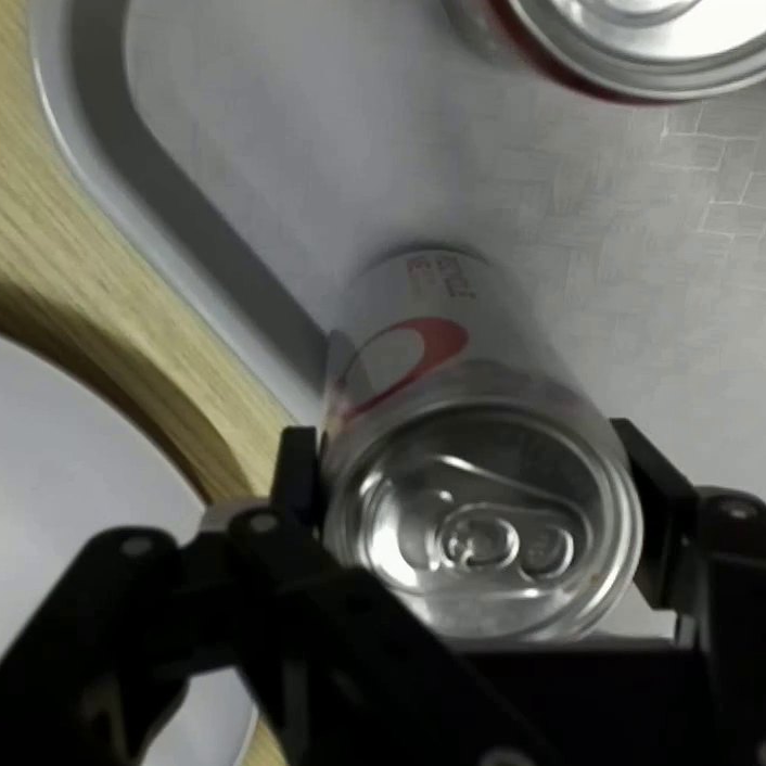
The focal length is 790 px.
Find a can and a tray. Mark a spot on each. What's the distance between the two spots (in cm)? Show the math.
Can: pixel (483, 506), depth ≈ 13.8 cm
Tray: pixel (743, 234), depth ≈ 21.3 cm
Offset across the image ≈ 10.6 cm
Depth offset = 21.3 - 13.8 = 7.5 cm
Distance = sqrt(offset across the image^2 + depth offset^2) = sqrt(10.6^2 + 7.5^2) = 13.0 cm
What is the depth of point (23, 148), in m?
0.229
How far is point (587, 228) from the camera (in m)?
0.217
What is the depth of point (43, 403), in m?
0.254
